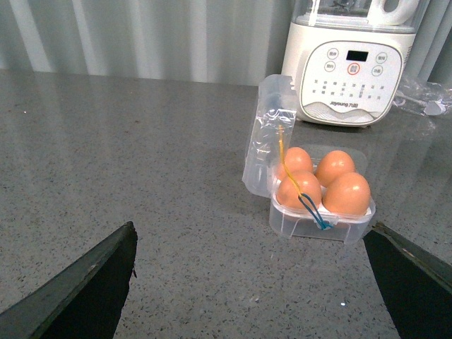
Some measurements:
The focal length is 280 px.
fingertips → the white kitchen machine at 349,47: 446 millimetres
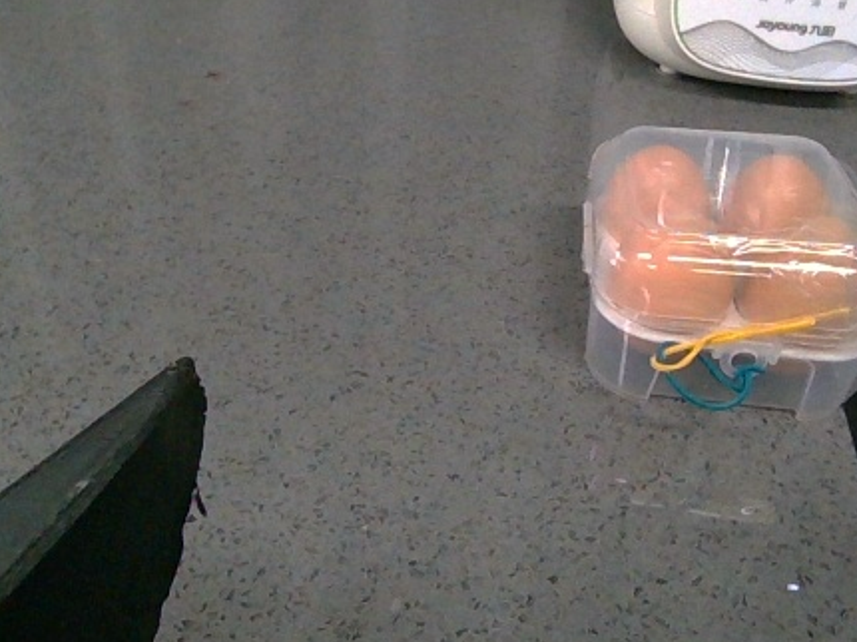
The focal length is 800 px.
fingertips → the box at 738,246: 191 millimetres
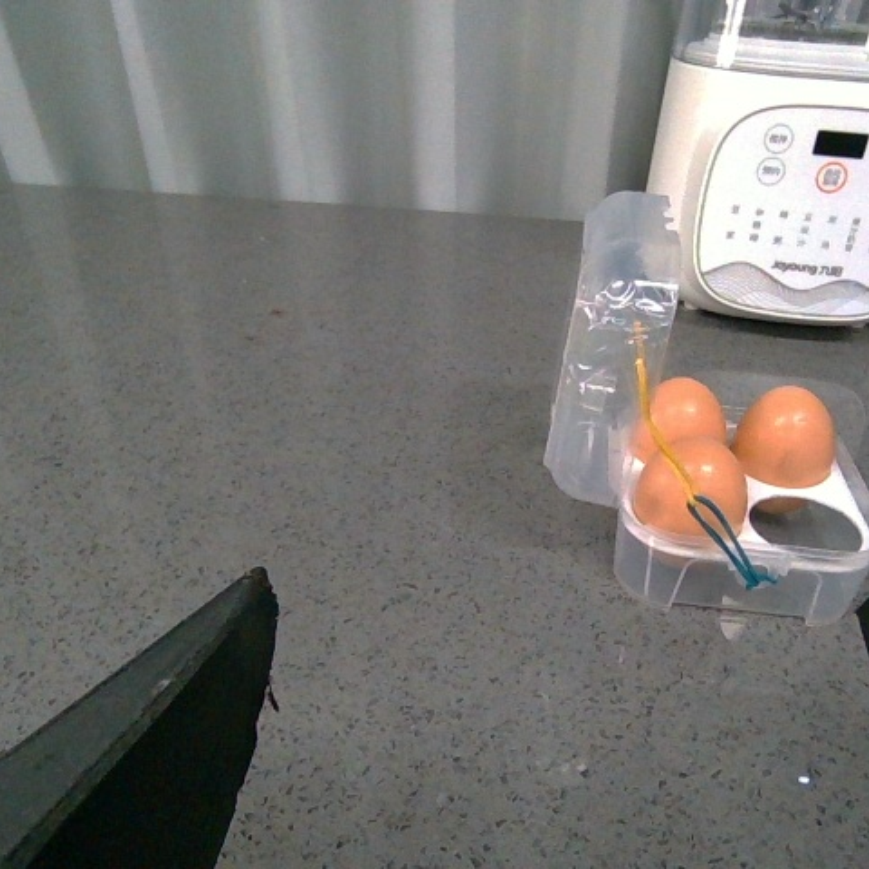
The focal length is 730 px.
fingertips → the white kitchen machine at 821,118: 447 millimetres
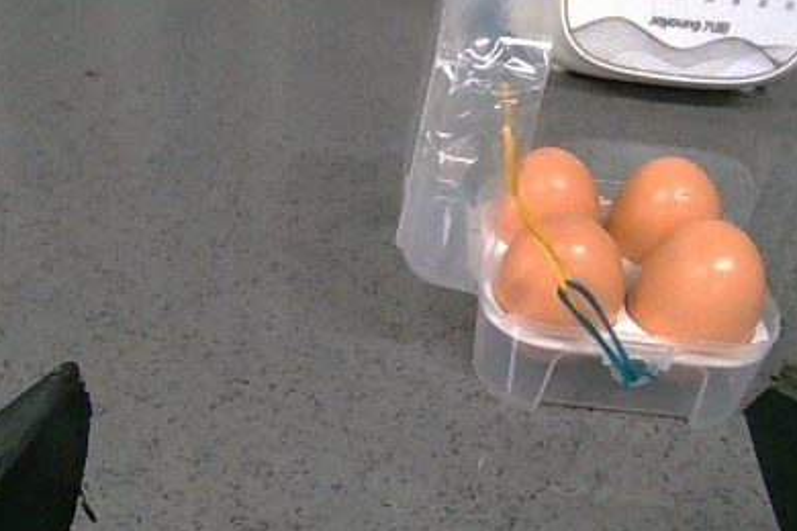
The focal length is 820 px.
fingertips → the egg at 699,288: 195 millimetres
